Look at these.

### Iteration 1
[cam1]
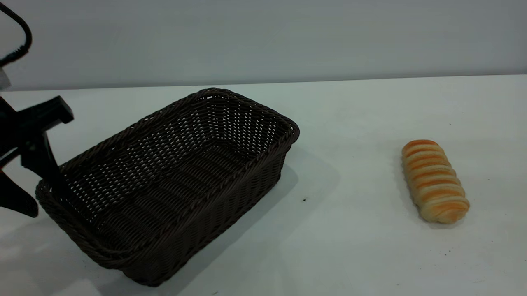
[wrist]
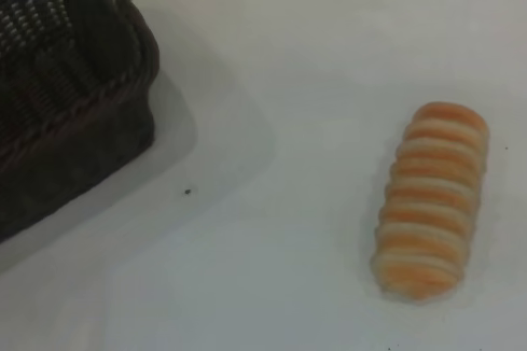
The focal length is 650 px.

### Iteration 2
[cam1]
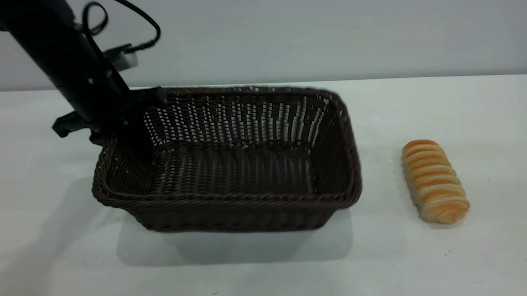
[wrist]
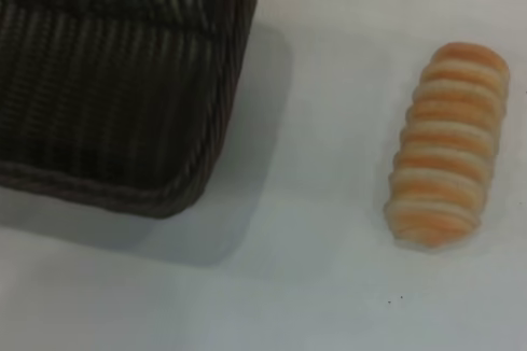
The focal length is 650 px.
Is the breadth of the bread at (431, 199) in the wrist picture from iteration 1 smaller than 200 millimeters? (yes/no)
yes
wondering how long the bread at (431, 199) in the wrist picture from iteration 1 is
Probably 144 millimeters.
